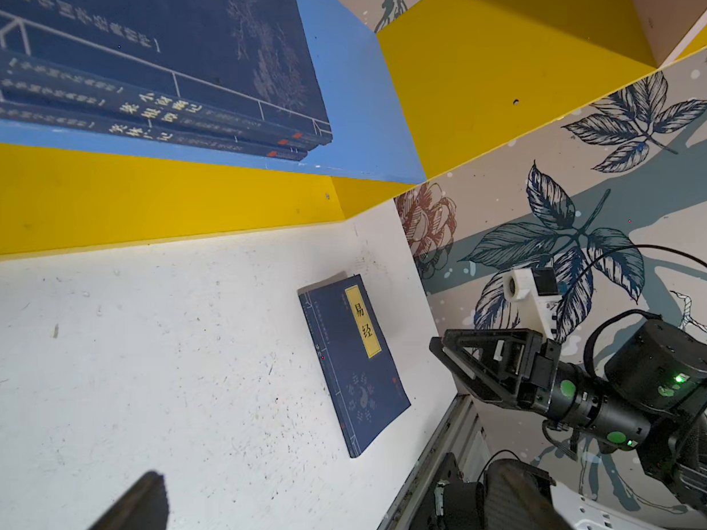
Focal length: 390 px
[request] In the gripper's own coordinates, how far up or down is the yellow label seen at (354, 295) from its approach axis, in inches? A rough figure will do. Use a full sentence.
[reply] The up/down move of the end effector in its own frame that lines it up with the yellow label seen at (354, 295) is 7 in down.
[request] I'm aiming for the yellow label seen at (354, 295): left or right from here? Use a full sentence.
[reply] Relative to my fingers, the yellow label seen at (354, 295) is on my right.
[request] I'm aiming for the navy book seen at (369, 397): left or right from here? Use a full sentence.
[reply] Relative to my fingers, the navy book seen at (369, 397) is on my right.
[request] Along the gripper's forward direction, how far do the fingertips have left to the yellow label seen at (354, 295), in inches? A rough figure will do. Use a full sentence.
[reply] To be level with the yellow label seen at (354, 295), the gripper must still advance 15 in.
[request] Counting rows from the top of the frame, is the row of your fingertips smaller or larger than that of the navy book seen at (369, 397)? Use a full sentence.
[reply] The row number is larger for the fingertips.
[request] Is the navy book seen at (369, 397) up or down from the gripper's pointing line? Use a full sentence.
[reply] In gripper coordinates, the vertical direction toward the navy book seen at (369, 397) is down.
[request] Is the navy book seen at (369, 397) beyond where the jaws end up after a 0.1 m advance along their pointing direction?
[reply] yes
